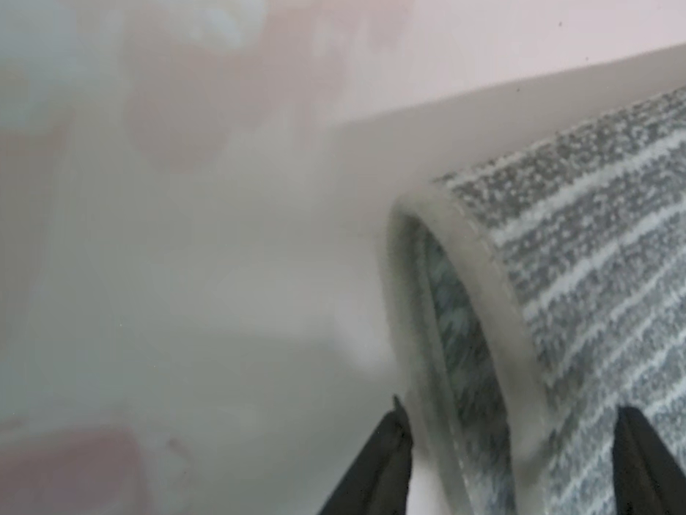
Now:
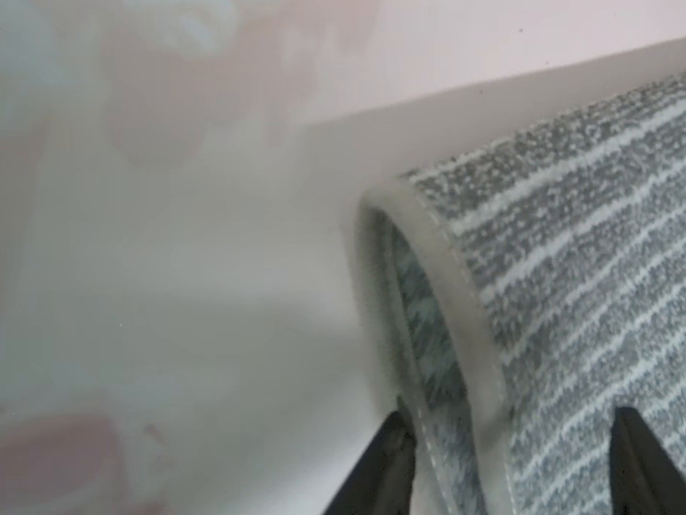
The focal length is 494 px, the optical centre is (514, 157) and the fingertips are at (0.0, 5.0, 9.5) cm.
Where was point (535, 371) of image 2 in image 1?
[577, 390]
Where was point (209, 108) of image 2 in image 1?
[235, 106]
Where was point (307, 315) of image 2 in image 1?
[335, 336]
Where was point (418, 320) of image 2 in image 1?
[451, 332]
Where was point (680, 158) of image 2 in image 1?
out of view
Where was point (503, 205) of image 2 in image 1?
[546, 213]
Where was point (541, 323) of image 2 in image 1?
[586, 341]
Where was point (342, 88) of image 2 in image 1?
[374, 85]
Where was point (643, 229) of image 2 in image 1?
out of view
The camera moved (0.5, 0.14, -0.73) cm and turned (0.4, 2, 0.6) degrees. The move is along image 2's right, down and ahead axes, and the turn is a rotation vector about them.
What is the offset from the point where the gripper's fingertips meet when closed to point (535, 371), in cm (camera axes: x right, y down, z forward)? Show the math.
Same point in image 1: (577, 390)
Lens distortion: small
With the camera's turn undone = (577, 390) rotated by (-0.4, -2, -0.6) degrees = (562, 393)
Shift in x = 562 - 535 = 27 px
Pixels from centre = 562 - 514 = 48 px
Depth = (focal length · move right - pixels from centre · move ahead) / shift = (494 · 0.5 - 48 · (-0.73)) / 27 = (247 - (-35.04)) / 27 = 282.04 / 27 = 10.4 cm
Right of the camera ≈ 0.4 cm
Down from the camera ≈ 4.2 cm
From the fingertips = (right, down, depth) - fingertips = (0.4, 4.2, 10.4) - (0.0, 5.0, 9.5) = (0.4, -0.8, 0.9) cm
Between the fingers? maybe
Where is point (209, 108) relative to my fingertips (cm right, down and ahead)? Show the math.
Same point in image 1: (235, 106)
Lens distortion: small
With the camera's turn undone = (235, 106) rotated by (-0.4, -2, -0.6) degrees = (211, 112)
Shift in y = 112 - 108 = 4 px, too small to triangulate
Estimated depth ≈ 9.6 cm
Right of the camera = (x - centre x) · depth / focal length = (209 - 514) · 9.6 / 494 = -5.9 cm
Down from the camera = (y - centre y) · depth / focal length = (108 - 157) · 9.6 / 494 = -1.0 cm
From the fingertips = (right, down, depth) - fingertips = (-5.9, -1.0, 9.6) - (0.0, 5.0, 9.5) = (-5.9, -6.0, 0.1) cm
Between the fingers? no
